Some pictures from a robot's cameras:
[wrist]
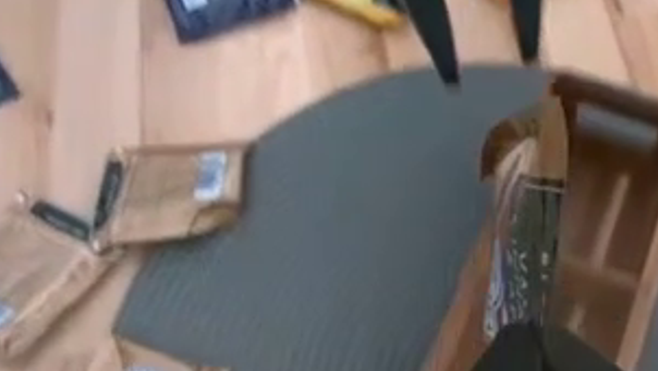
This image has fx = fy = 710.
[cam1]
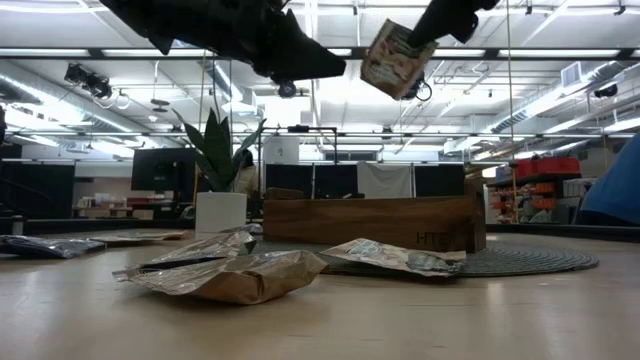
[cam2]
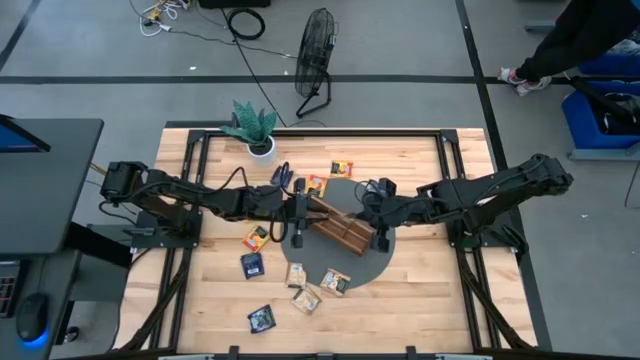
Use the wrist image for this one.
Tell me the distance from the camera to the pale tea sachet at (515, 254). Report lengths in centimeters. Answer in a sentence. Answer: The pale tea sachet at (515, 254) sits 12.1 centimetres from the camera.
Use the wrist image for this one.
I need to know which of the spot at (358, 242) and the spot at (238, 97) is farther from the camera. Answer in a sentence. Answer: Between the spot at (358, 242) and the spot at (238, 97), the more distant from the lens is the spot at (238, 97).
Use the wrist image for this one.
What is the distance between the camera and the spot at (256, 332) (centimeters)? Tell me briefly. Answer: The spot at (256, 332) is at a depth of 34.1 centimetres.
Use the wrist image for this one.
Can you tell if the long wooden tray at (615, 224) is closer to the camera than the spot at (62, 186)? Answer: Yes
